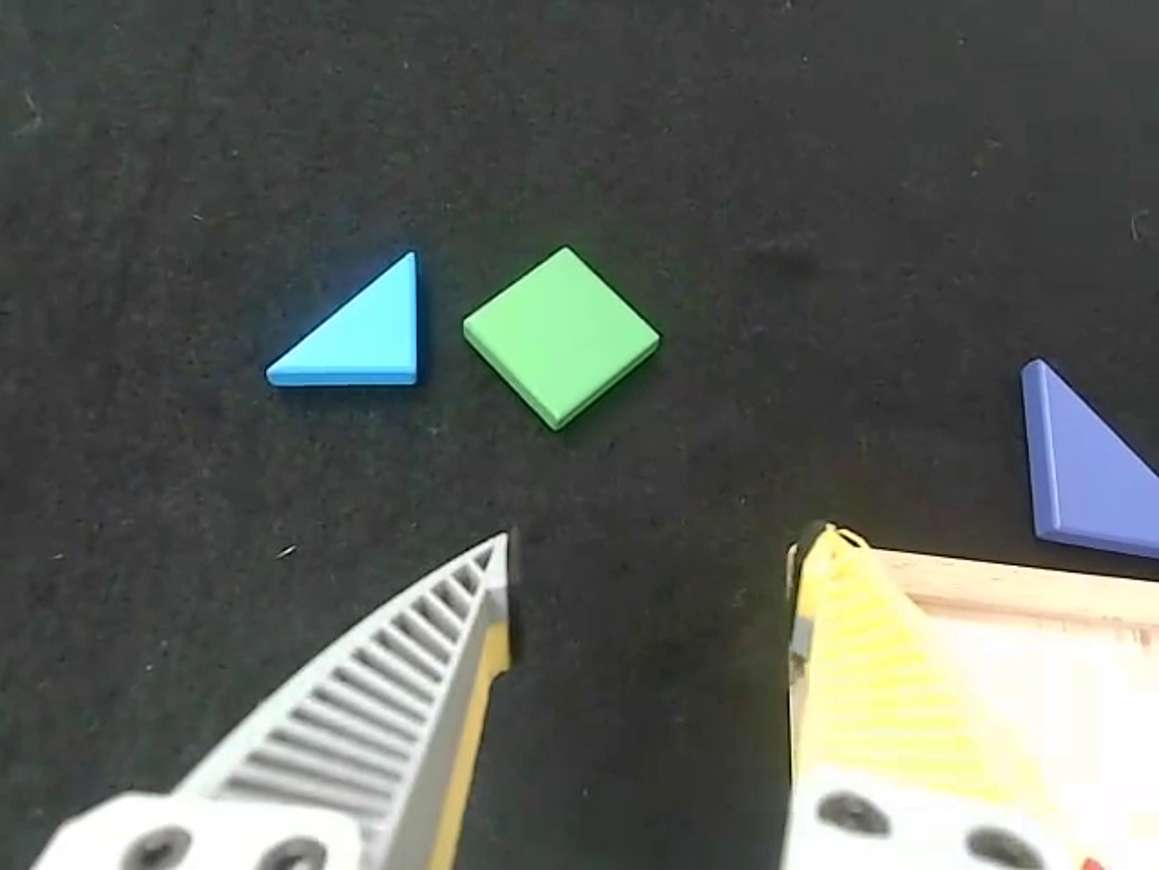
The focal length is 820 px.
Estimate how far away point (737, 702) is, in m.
0.180
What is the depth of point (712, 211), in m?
0.227
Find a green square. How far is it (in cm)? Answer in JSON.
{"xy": [558, 334], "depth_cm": 19.9}
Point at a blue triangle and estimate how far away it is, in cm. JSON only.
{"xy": [359, 334], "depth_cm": 19.5}
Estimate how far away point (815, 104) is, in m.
0.245
